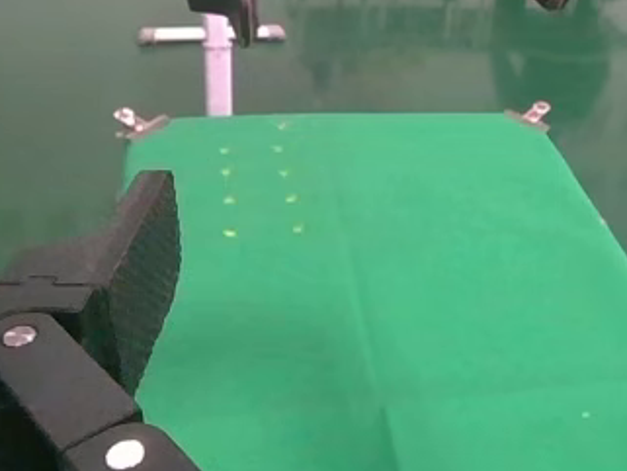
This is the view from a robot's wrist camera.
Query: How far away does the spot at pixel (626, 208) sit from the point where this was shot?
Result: approx. 84.6 in
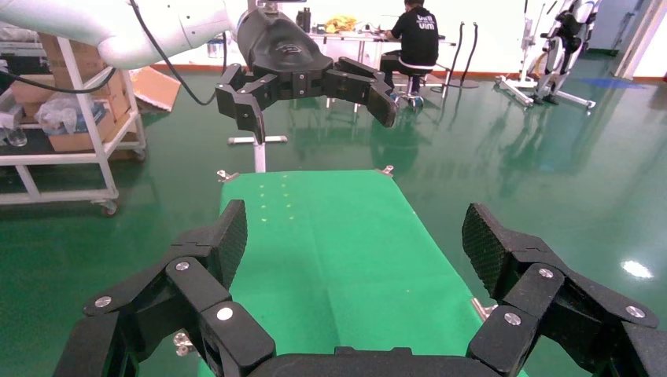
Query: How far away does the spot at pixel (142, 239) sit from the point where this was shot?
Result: approx. 67.4 in
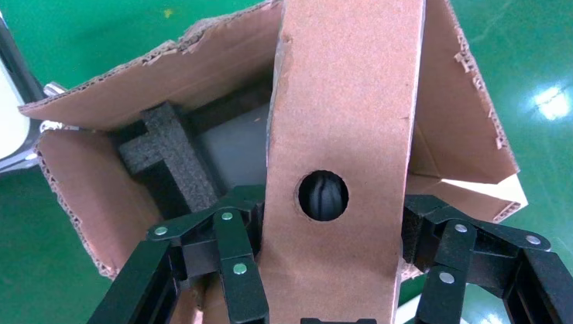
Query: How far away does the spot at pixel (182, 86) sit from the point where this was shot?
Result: approx. 15.9 in
